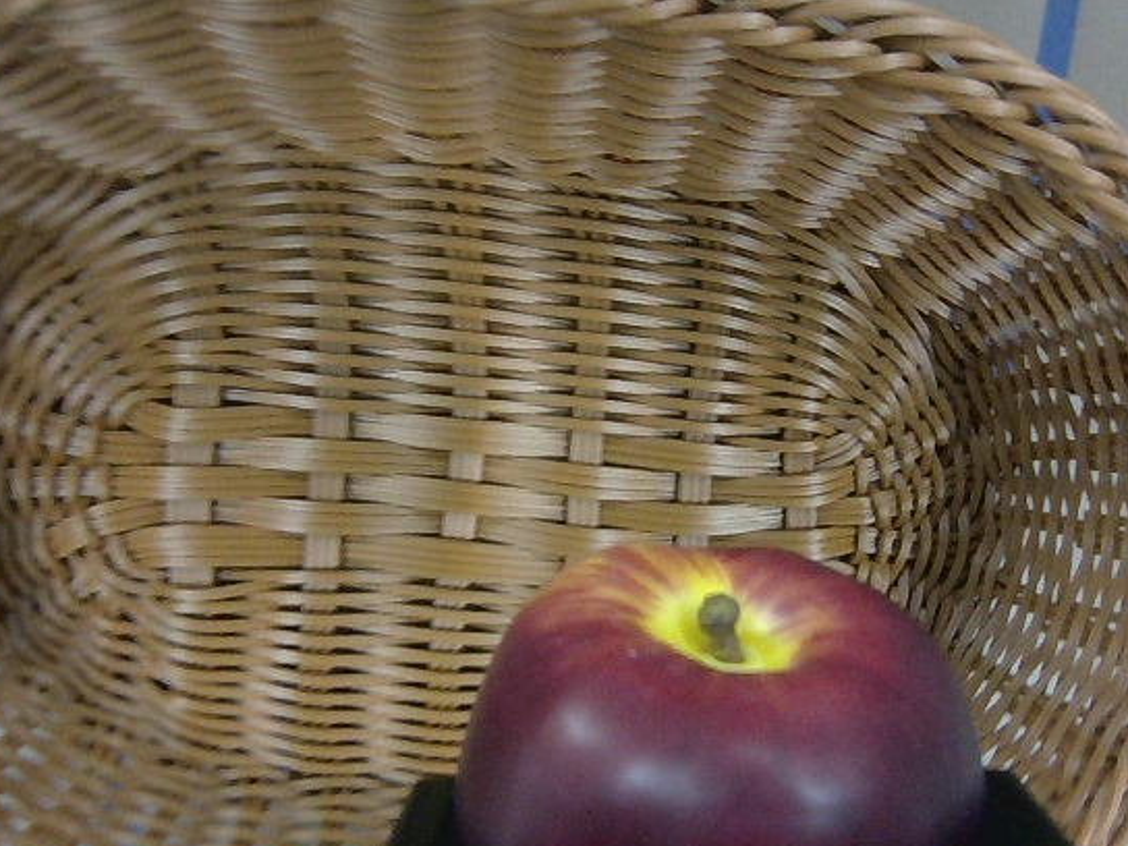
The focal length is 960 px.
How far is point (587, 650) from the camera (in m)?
0.14
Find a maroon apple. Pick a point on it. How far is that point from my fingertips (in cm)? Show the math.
Where the fingertips would meet: pixel (709, 809), depth ~ 16.0 cm
Maroon apple: pixel (720, 764), depth ~ 13.0 cm
Ahead = object depth - fingertip depth = 13.0 - 16.0 = -3.0 cm
Right of the fingertips ~ -0.1 cm
Down from the fingertips ~ -1.7 cm
Distance = sqrt(ahead**2 + right**2 + down**2) = sqrt((-3.0)**2 + (-0.1)**2 + (-1.7)**2) = 3.4 cm
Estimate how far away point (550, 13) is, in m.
0.18
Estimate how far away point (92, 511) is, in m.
0.24
